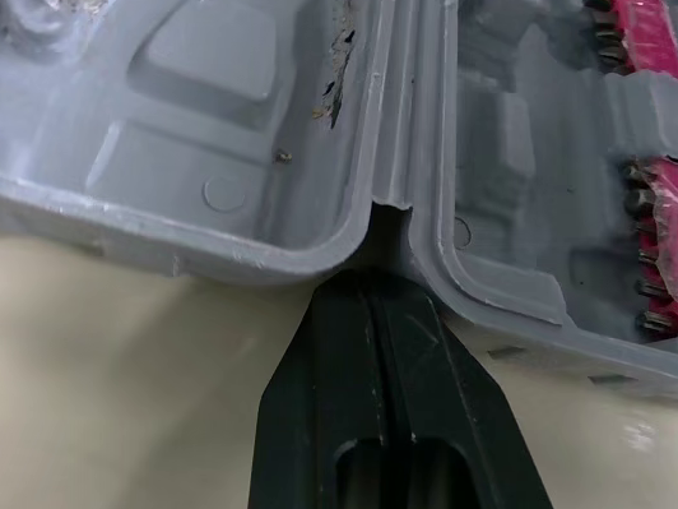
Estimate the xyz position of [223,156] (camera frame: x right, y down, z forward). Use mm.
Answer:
(-22, -19, 96)

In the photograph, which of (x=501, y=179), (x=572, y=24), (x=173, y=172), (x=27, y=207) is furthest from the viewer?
(x=572, y=24)

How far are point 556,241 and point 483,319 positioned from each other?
46mm

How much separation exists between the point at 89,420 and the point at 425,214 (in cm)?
6.2

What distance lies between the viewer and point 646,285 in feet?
0.373

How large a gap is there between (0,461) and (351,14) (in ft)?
0.343

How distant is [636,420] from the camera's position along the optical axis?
11.1 centimetres

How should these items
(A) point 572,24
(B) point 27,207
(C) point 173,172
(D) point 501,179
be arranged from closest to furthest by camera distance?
(B) point 27,207, (C) point 173,172, (D) point 501,179, (A) point 572,24

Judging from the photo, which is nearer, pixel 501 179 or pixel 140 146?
pixel 140 146

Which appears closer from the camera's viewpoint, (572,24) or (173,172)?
(173,172)

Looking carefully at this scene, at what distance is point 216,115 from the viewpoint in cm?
9.8

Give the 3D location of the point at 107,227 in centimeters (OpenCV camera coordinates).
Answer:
(-3.4, -0.4, 7.3)

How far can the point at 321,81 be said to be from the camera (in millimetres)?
104

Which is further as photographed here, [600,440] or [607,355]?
[600,440]

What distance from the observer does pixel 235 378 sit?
89mm

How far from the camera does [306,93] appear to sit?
0.104 m

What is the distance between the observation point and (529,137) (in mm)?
119

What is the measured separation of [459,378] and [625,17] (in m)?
0.132

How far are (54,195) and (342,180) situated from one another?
0.043 m

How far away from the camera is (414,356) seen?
0.216 ft

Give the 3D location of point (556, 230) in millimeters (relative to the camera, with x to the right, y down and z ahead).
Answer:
(49, -6, 116)

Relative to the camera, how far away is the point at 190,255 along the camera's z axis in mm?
75
